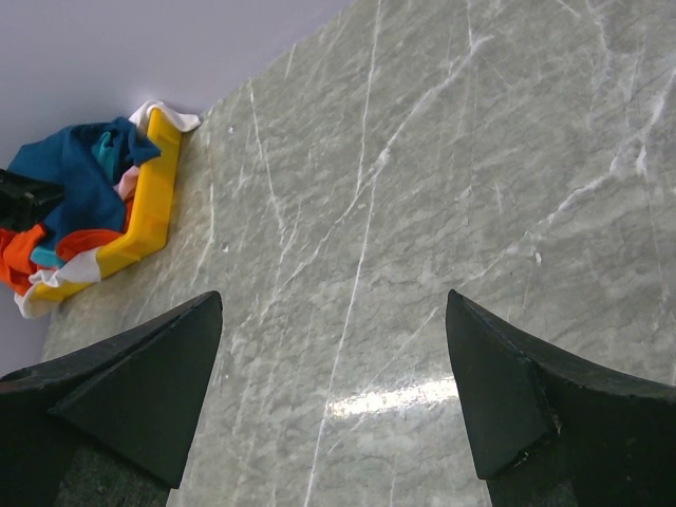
The spot at pixel (x=620, y=44) or the spot at pixel (x=229, y=461), farther from camera?
Answer:
spot at pixel (x=229, y=461)
Give the depth of the spot at pixel (x=17, y=379) relative to the camera. [cm]
Answer:
7.4
depth of the spot at pixel (x=182, y=432)
[cm]
Answer:
11.5
Compared with the spot at pixel (x=466, y=295), is the spot at pixel (x=185, y=274) closer to the camera?
Answer:
no
Measure the spot at pixel (x=466, y=295) to the spot at pixel (x=597, y=207), straight line. [cm]
Answer:
10.9
How far away from the viewer does the spot at pixel (x=597, y=207) sit (cm)?
Answer:
28.5
Please compute the straight-line distance between the spot at pixel (x=620, y=44) and the spot at pixel (x=229, y=461). [cm]
Answer:
49.4
